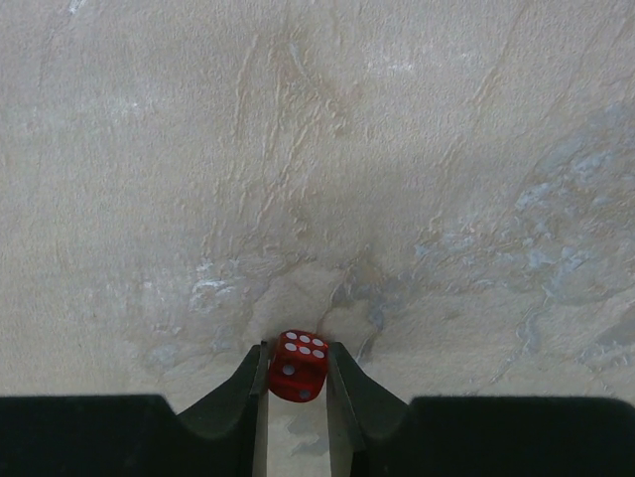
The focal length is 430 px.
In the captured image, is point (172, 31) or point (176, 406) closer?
point (172, 31)

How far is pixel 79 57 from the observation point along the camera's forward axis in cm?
12.2

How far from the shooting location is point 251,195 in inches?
5.35

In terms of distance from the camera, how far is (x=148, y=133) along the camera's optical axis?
0.129 metres

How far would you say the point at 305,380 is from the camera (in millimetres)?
141

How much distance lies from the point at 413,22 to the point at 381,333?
99 millimetres

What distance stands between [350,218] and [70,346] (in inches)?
4.38

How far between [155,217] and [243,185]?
3.1 centimetres

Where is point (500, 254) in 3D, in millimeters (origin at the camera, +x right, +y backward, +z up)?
(61, -144, -5)

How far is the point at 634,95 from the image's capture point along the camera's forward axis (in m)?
0.128

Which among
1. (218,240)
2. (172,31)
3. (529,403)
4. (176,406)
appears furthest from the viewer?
(176,406)

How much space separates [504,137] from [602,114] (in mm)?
29

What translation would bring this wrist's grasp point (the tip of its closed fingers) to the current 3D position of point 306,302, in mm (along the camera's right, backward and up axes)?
(2, -3, 16)

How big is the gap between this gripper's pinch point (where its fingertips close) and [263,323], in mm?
16

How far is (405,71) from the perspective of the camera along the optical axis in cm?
12.5

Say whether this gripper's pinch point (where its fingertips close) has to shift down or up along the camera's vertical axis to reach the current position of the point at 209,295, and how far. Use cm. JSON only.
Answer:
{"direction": "up", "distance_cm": 1.8}

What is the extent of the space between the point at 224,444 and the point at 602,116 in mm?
141

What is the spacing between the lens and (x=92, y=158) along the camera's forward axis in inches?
5.17

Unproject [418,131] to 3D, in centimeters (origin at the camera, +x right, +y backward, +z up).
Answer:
(3.0, -13.1, 3.2)

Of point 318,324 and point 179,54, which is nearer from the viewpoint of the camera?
point 179,54

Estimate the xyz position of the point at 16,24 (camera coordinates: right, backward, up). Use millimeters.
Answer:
(-85, -119, 60)

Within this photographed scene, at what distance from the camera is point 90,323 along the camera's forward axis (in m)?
0.150

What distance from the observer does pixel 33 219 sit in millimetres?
137

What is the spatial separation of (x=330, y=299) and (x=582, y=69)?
103mm

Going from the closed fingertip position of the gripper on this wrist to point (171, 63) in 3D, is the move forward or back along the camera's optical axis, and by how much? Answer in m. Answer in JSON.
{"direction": "back", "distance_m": 0.023}

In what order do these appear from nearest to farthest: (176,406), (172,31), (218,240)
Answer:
(172,31) → (218,240) → (176,406)
